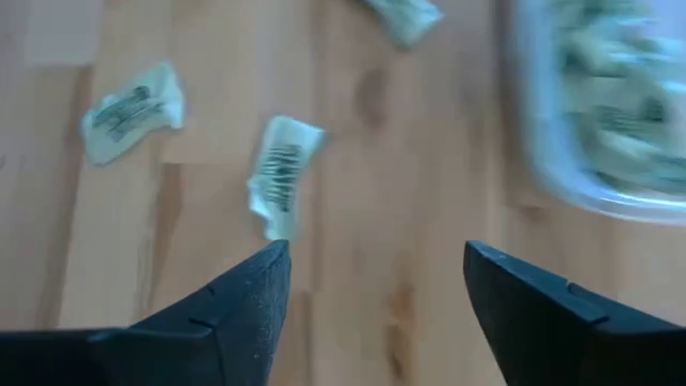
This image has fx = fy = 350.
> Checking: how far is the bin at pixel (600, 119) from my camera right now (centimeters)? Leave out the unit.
16.0
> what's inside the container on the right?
there's a pile of small pale packets with dark printing in the clear container.
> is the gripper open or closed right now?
it's open
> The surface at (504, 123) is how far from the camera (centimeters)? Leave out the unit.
18.0
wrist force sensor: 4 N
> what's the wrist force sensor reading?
4 N
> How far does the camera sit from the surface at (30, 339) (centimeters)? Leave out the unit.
3.5
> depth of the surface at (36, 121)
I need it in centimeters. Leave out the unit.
19.3
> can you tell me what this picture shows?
two dark gripper fingers over a wooden surface with a few small pale printed packets lying on it, and a clear plastic container holding more of them at the upper right.
